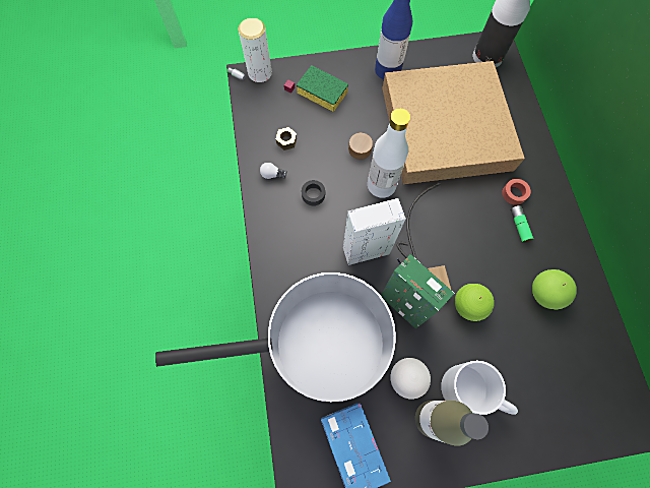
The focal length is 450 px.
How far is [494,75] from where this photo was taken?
0.944 metres

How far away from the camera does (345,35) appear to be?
2167mm

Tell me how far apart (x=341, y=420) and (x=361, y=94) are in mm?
674

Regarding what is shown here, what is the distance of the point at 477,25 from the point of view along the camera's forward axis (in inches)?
86.27

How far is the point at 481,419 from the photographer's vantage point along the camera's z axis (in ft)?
1.813

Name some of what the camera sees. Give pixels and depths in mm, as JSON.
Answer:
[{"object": "bottle", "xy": [389, 156], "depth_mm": 764}, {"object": "box", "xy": [372, 231], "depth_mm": 708}, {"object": "can", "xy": [255, 49], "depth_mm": 899}, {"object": "pot", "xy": [318, 339], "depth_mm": 808}]

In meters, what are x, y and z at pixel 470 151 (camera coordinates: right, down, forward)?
(0.287, -0.181, 0.883)

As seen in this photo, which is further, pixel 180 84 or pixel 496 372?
pixel 180 84

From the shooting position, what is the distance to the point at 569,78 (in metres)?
0.922

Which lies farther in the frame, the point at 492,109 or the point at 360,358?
the point at 492,109

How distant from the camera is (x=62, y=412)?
62.81 inches

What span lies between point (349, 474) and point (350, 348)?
20.6 cm

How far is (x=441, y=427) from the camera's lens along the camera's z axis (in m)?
0.622

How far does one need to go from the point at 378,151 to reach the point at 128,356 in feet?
4.389

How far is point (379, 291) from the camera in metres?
0.842

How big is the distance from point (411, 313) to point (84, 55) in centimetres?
212.0

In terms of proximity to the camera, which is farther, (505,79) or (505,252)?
(505,79)

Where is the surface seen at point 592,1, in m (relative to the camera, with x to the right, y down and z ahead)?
(0.493, -0.446, 0.824)
